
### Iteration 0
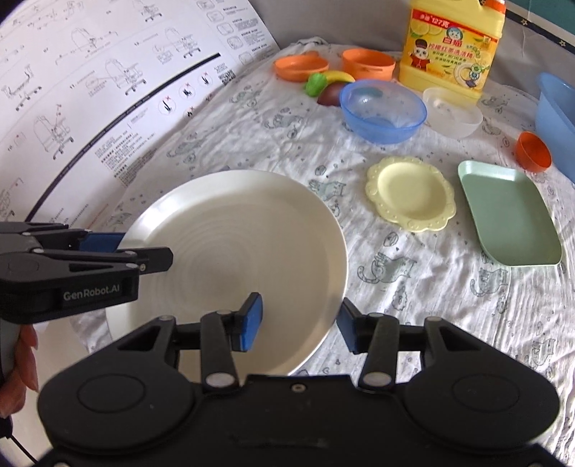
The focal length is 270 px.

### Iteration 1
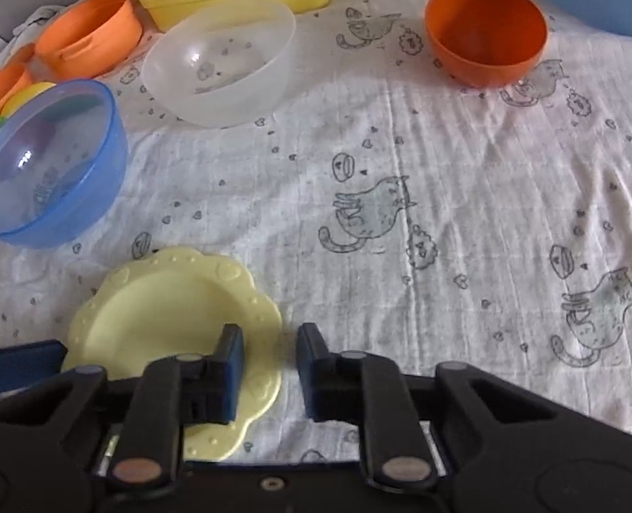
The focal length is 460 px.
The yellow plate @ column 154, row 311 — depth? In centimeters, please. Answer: Approx. 16.8 cm
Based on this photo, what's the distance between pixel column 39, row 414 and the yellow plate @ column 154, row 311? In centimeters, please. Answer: Approx. 9.7 cm
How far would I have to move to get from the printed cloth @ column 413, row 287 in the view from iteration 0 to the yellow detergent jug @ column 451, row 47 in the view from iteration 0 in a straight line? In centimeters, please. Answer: Approx. 36.3 cm
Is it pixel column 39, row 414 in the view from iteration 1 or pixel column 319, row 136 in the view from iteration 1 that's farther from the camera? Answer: Pixel column 319, row 136 in the view from iteration 1
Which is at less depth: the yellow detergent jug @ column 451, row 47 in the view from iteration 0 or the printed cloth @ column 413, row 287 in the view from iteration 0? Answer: The printed cloth
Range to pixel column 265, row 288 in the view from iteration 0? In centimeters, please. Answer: Approx. 16.7 cm
